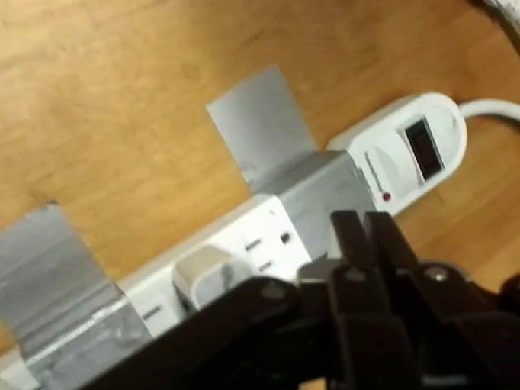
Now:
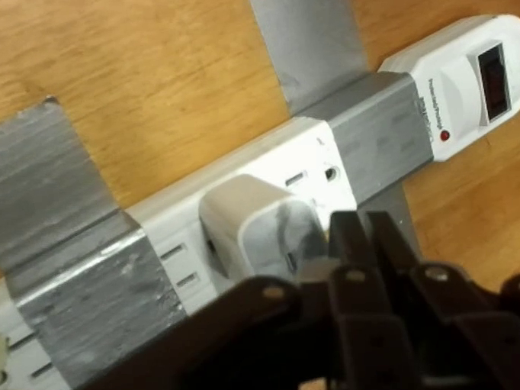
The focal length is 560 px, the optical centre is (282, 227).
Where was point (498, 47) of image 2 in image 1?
[423, 120]
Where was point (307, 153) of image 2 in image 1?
[262, 222]
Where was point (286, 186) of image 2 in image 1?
[246, 252]
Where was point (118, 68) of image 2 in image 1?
[103, 172]
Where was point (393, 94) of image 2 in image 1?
[333, 168]
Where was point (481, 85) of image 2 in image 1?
[412, 152]
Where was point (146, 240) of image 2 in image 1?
[129, 304]
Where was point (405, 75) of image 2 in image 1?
[343, 151]
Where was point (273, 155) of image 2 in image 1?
[233, 227]
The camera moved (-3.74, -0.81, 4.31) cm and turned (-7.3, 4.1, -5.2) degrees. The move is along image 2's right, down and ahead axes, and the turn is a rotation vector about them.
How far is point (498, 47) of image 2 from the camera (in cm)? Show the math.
Match in image 1: (423, 120)
Lens distortion: small
Without the rotation = (423, 120) rotated by (7.3, -4.1, 5.2) degrees = (397, 58)
Disparity in x = 397 − 498 = -101 px
Pixels from centre = 397 − 282 = 115 px
Depth = (focal length × move right − pixels from centre × move ahead) ÷ disparity = (560 × (-3.74) − 115 × 4.31) ÷ (-101) = (-2094.4 − 495.65) ÷ (-101) = -2590.05 ÷ (-101) = 25.6 cm
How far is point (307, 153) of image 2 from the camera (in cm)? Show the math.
Match in image 1: (262, 222)
Lens distortion: small
Without the rotation = (262, 222) rotated by (7.3, -4.1, 5.2) degrees = (225, 146)
Disparity in x = 225 − 307 = -82 px
Pixels from centre = 225 − 282 = -57 px
Depth = (focal length × move right − pixels from centre × move ahead) ÷ disparity = (560 × (-3.74) − (-57) × 4.31) ÷ (-82) = (-2094.4 − (-245.67)) ÷ (-82) = -1848.73 ÷ (-82) = 22.5 cm
